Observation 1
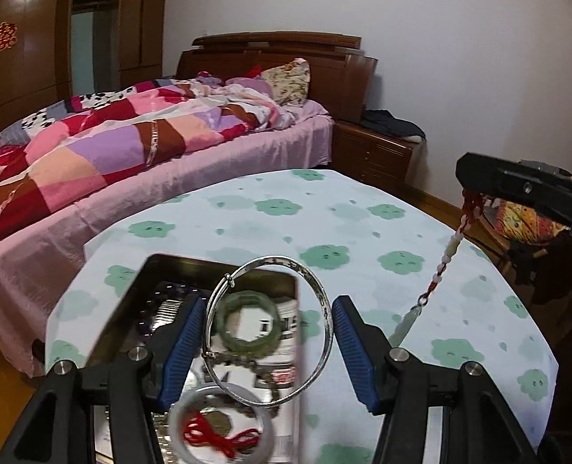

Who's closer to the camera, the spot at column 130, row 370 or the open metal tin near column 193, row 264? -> the spot at column 130, row 370
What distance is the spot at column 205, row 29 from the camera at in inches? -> 86.6 inches
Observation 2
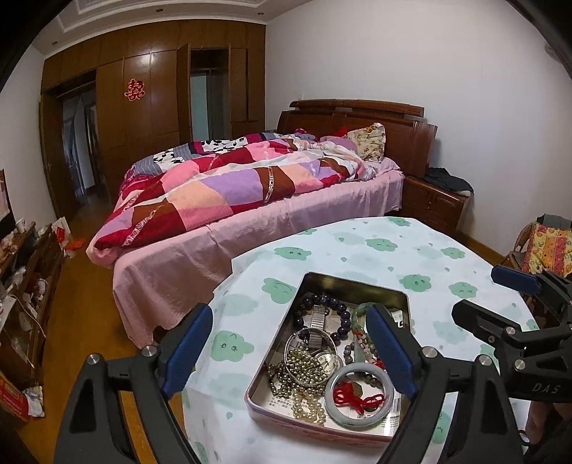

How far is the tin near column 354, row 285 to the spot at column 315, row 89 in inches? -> 111.1 inches
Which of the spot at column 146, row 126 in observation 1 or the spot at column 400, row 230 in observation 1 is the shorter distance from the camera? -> the spot at column 400, row 230 in observation 1
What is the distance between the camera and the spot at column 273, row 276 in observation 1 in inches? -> 9.8 inches
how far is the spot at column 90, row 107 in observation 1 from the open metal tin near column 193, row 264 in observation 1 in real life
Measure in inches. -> 74.5 inches
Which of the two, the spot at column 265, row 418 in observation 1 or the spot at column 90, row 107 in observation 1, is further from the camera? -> the spot at column 90, row 107 in observation 1
